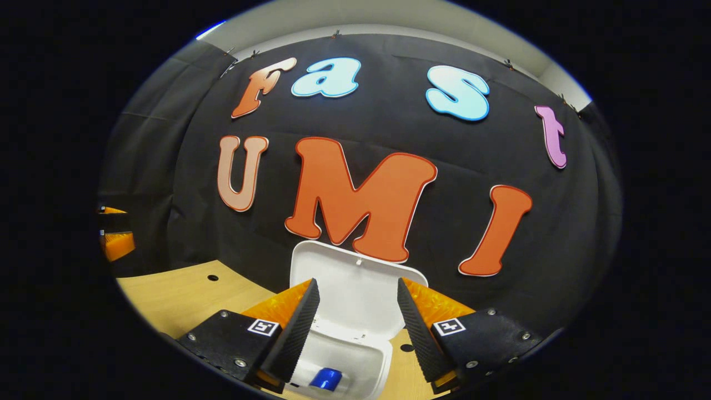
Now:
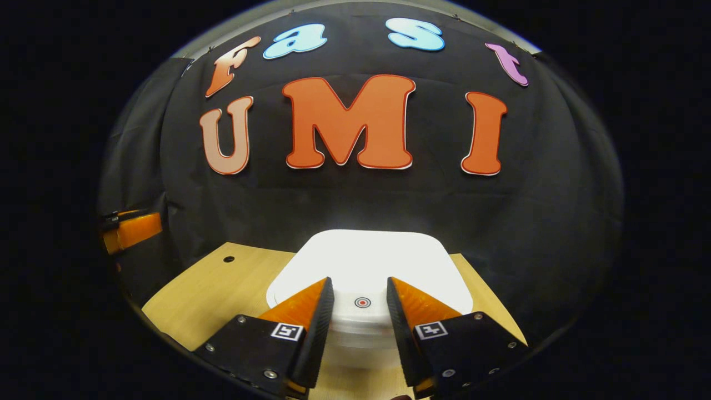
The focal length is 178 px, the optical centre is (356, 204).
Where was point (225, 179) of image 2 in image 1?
[229, 210]
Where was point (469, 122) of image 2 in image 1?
[484, 222]
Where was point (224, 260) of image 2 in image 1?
[208, 277]
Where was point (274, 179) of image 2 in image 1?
[271, 231]
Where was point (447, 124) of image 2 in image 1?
[459, 223]
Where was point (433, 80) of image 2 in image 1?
[460, 166]
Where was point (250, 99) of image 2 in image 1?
[265, 142]
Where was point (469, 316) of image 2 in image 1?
on the gripper
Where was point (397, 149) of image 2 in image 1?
[396, 244]
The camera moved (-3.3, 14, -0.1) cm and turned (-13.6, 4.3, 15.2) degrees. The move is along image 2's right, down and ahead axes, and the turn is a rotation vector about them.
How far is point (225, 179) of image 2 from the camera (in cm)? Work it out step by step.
In image 1: (229, 210)
Lens distortion: too large to triangulate
Depth ~ 52.6 cm
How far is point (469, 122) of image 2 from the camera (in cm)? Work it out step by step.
In image 1: (484, 222)
Lens distortion: too large to triangulate
Depth ~ 36.1 cm
